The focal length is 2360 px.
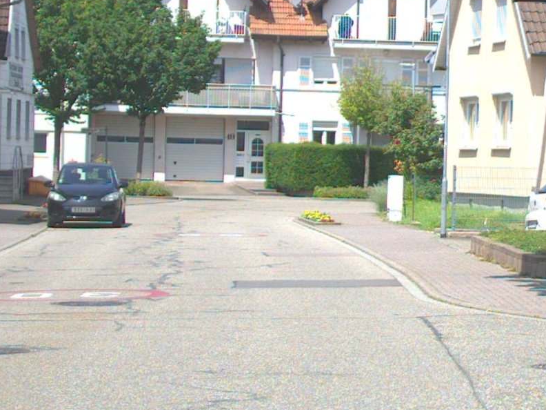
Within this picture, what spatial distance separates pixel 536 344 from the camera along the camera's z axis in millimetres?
19618

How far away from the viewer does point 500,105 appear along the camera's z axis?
63.4m

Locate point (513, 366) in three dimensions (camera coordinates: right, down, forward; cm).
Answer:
(181, 121, 1770)

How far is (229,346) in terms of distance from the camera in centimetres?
1933

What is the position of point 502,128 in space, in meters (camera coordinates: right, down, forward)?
(6.17, -2.05, 63.20)

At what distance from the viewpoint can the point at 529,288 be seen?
27.3 meters

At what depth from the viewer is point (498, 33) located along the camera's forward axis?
6452cm

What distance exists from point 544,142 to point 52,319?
37130mm

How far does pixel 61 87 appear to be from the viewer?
258 feet

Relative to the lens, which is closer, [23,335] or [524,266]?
[23,335]

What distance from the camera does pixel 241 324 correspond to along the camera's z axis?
22.0 m

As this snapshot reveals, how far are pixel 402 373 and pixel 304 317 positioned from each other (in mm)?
5994

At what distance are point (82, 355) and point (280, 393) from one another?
3345 mm

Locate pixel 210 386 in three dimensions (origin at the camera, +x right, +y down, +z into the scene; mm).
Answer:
(-422, 1216, 15989)

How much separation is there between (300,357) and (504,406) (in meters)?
3.88

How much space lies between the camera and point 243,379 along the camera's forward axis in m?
16.6

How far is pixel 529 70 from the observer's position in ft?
199

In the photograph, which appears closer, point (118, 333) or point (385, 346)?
point (385, 346)

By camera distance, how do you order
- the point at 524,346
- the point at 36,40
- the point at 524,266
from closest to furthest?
the point at 524,346 < the point at 524,266 < the point at 36,40

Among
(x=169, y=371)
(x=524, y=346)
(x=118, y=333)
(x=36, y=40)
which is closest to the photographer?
(x=169, y=371)

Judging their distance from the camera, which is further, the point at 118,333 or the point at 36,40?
the point at 36,40

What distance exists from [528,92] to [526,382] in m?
45.4

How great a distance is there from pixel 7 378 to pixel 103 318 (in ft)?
20.1
